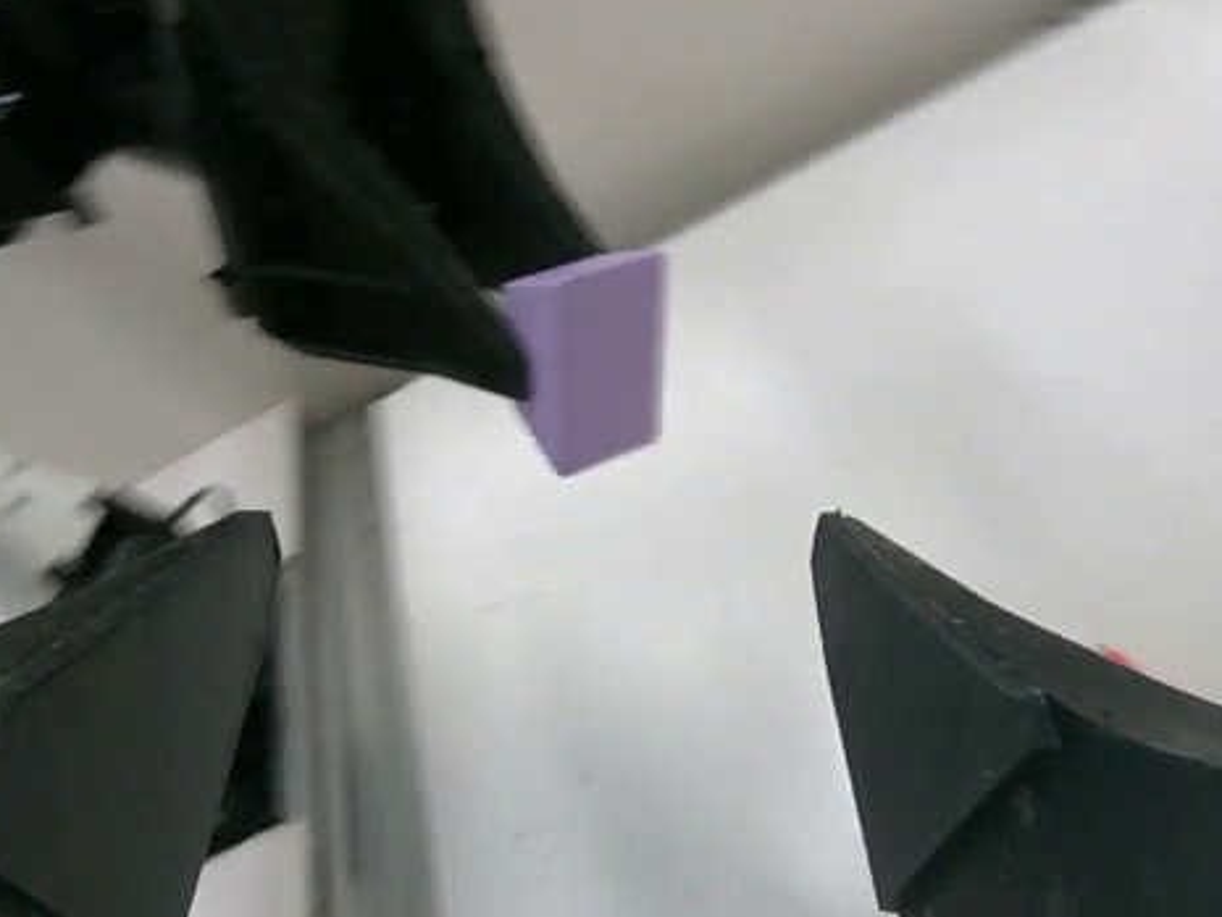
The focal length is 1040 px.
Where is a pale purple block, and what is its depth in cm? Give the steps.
Position in the image: (589, 319)
Edge pixels: (532, 373), (664, 351)
Size in pixels = sqrt((664 - 532)^2 + (373 - 351)^2) = 134 px
Real size: about 3.2 cm
Depth = focal length * real size / size in pixels = 1040 * 3.2 / 134 = 24.8 cm
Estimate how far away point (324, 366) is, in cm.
83.4
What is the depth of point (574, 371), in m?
0.238
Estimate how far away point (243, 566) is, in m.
0.136
